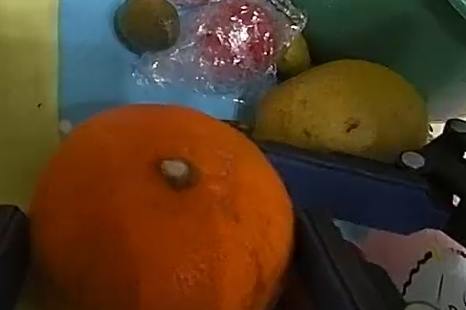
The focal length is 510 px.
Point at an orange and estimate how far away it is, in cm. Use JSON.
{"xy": [163, 229], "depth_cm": 9.4}
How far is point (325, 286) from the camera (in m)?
0.091
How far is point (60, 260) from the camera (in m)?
0.097
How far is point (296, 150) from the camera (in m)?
0.134
